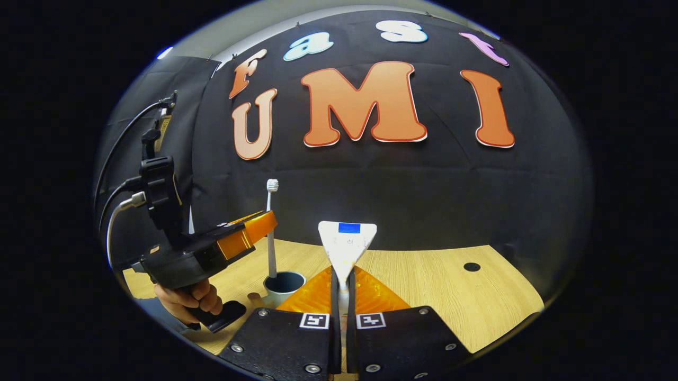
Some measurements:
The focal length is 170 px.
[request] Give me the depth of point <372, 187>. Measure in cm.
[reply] 47.0
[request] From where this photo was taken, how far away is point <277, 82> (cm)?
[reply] 46.8
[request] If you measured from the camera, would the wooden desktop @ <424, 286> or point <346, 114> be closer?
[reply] wooden desktop @ <424, 286>
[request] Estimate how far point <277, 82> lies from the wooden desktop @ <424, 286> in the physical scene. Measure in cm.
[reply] 85.6
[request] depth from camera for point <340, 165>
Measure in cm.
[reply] 47.8
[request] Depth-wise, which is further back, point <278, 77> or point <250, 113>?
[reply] point <250, 113>
